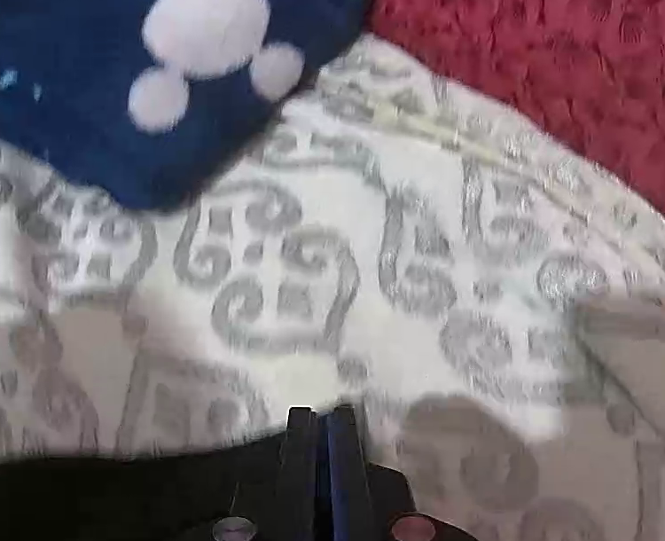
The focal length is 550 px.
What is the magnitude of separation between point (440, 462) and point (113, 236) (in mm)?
178

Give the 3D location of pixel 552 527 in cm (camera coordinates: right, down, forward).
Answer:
(7.2, 8.3, 15.2)

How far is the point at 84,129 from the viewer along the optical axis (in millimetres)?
247

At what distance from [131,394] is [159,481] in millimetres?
44

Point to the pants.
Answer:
[108, 511]

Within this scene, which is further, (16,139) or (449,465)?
(16,139)

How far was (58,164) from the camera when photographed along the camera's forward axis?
255 mm

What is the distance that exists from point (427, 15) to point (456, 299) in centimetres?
14.9

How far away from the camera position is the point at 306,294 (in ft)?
0.715

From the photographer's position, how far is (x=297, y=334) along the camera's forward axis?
208mm

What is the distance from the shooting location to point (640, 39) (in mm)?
159

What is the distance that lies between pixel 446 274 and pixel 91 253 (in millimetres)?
162

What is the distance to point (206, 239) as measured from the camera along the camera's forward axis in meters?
0.241

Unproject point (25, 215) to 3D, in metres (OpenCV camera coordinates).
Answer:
(-0.162, -0.029, 0.255)

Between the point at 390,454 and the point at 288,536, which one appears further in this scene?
the point at 390,454

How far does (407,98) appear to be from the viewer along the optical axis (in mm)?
262

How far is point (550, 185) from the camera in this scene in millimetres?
217

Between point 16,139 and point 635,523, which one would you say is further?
point 16,139
